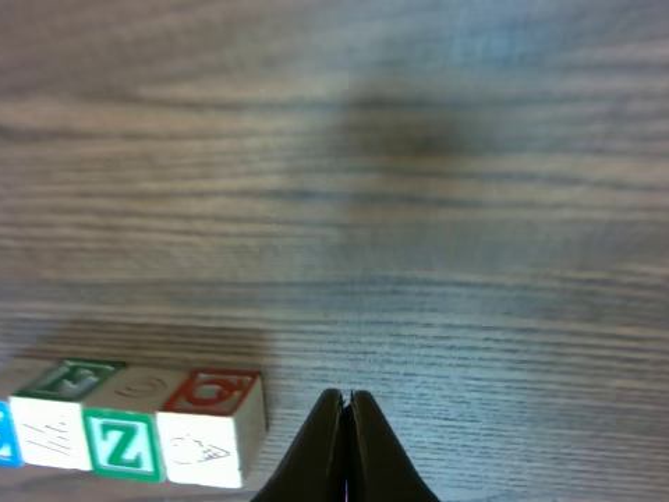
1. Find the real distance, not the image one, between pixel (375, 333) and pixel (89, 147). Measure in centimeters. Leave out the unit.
12.9
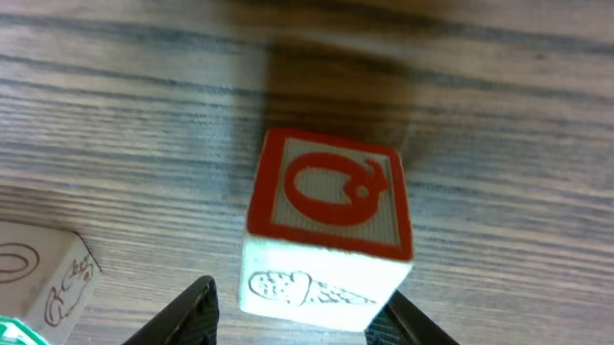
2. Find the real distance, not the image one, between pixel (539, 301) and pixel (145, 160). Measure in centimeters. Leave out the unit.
13.1
